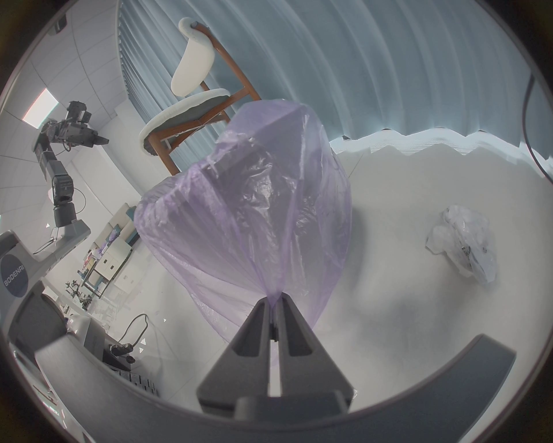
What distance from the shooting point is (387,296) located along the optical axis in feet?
0.55

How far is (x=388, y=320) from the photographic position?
14.4 cm

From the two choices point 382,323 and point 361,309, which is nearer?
point 382,323

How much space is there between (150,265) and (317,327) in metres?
1.09

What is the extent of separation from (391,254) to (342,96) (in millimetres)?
533

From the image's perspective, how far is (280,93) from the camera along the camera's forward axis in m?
0.60

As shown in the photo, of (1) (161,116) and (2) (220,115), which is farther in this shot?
(2) (220,115)

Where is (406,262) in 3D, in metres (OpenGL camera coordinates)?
(0.202, -0.064, -0.180)

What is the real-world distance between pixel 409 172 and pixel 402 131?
207mm

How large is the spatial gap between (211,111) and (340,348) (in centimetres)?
75.6

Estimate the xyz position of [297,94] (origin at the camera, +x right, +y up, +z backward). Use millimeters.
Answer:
(87, 524, -501)

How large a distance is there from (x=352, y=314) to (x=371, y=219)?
0.19 m

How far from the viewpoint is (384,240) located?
22.7 centimetres

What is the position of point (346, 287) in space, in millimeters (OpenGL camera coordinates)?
(110, -104, -210)

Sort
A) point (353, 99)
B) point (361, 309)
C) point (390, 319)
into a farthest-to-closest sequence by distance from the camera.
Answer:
1. point (353, 99)
2. point (361, 309)
3. point (390, 319)

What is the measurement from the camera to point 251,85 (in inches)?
16.99

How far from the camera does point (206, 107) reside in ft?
1.35

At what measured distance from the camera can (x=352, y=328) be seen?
162 mm

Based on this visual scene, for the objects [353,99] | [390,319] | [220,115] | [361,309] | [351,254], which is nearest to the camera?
[390,319]

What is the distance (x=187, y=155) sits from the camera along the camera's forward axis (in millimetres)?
1886

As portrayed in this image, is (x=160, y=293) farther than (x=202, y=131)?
No

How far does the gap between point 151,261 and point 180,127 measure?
3.012 feet

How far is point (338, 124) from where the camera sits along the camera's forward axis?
22.45 inches
